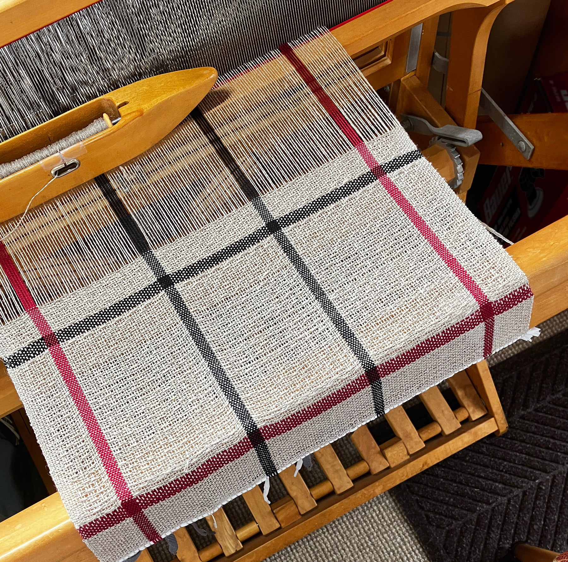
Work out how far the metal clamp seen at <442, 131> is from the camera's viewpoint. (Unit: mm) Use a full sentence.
Measured from the camera, the metal clamp seen at <442, 131> is 842 mm away.
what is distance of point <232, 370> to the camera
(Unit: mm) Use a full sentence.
From the lens, point <232, 370> is about 608 mm away.
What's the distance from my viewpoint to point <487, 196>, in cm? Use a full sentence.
The depth of point <487, 196> is 118.2 cm.
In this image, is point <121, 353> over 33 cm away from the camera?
Yes.
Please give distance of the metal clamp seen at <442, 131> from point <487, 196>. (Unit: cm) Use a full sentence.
Between the metal clamp seen at <442, 131> and point <487, 196>, the distance is 36.6 cm.
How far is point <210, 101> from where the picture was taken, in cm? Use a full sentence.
Point <210, 101> has a depth from the camera of 70.7 cm.
